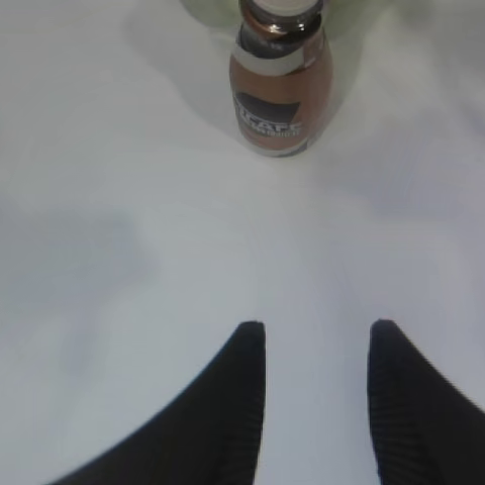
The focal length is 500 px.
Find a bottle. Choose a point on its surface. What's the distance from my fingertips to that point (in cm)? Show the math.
Where the fingertips would meet: at (317, 357), depth ≈ 12.0 cm
Bottle: at (281, 60), depth ≈ 23.0 cm
Ahead = object depth − fingertip depth = 23.0 − 12.0 = 11.0 cm
Right of the fingertips ≈ -1.5 cm
Down from the fingertips ≈ -10.8 cm
Straight-line distance = √(ahead² + right² + down²) = √(11.0² + (-1.5)² + (-10.8)²) = 15.5 cm
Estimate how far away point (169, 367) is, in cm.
31.8
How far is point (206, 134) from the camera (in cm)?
34.5
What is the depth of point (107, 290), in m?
0.323
